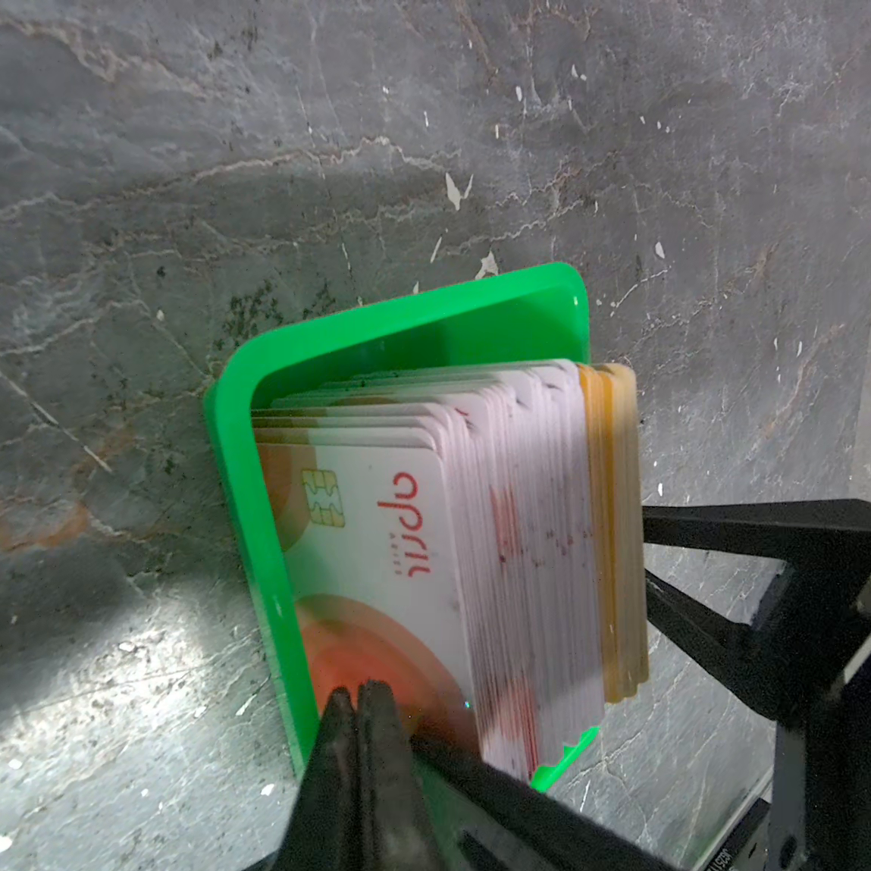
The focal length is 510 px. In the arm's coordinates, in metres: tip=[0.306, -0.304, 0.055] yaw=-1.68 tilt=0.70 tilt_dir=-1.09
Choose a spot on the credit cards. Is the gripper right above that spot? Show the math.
Credit cards: pixel (422, 552)
Where the gripper would land: (258, 631)
Gap right in the image ≈ 0.010 m
Gap up in the image ≈ 0.031 m
Image right, in the arm's axes = (cos(yaw), sin(yaw)) = (cos(-1.68), sin(-1.68)) = (-0.109, -0.994)
Image up, in the arm's axes = (-sin(yaw), cos(yaw)) = (0.994, -0.109)
Move = gap right · image right + gap up · image up = 0.010 · (-0.109, -0.994) + 0.031 · (0.994, -0.109) = (0.030, -0.013) m
New position = tip + move = (0.306, -0.304) + (0.030, -0.013) = (0.336, -0.317) m
Distance to move = √(0.030² + (-0.013)²) = 0.033 m
Lined up (within 0.02 m)? 0.033 ≥ 0.02, so no
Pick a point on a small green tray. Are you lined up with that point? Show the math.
Small green tray: pixel (249, 394)
Where the gripper would land: (258, 631)
Gap right in the image ≈ -0.019 m
Gap up in the image ≈ 0.058 m
Image right, in the arm's axes = (cos(yaw), sin(yaw)) = (cos(-1.68), sin(-1.68)) = (-0.109, -0.994)
Image up, in the arm's axes = (-sin(yaw), cos(yaw)) = (0.994, -0.109)
Move = gap right · image right + gap up · image up = -0.019 · (-0.109, -0.994) + 0.058 · (0.994, -0.109) = (0.060, 0.013) m
New position = tip + move = (0.306, -0.304) + (0.060, 0.013) = (0.366, -0.291) m
Distance to move = √(0.060² + 0.013²) = 0.061 m
Lined up (within 0.02 m)? 0.061 ≥ 0.02, so no
